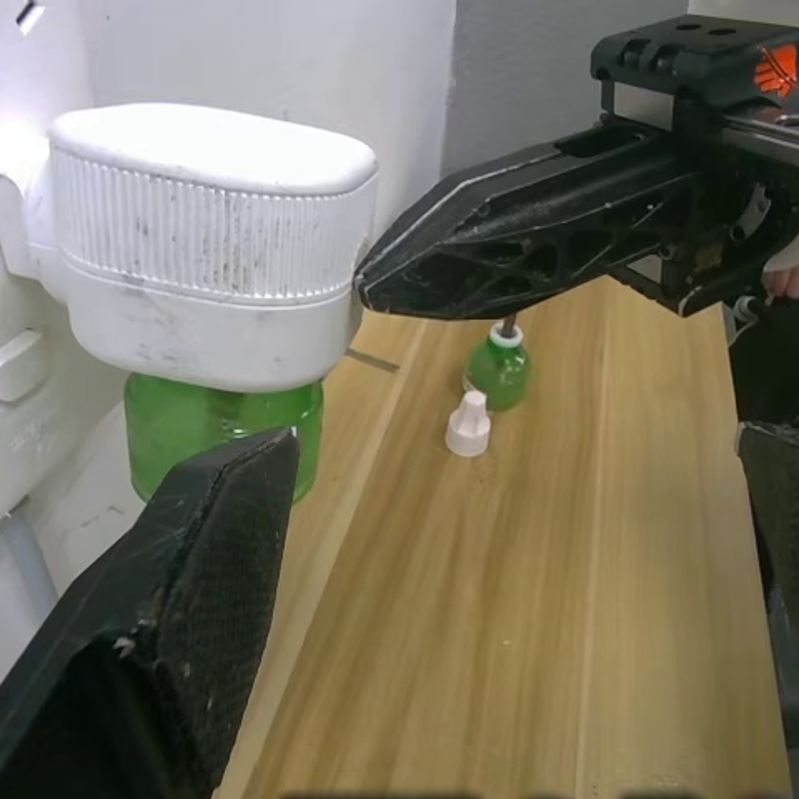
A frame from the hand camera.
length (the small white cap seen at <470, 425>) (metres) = 0.043
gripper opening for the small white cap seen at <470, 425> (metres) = 0.025
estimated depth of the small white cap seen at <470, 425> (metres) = 0.409
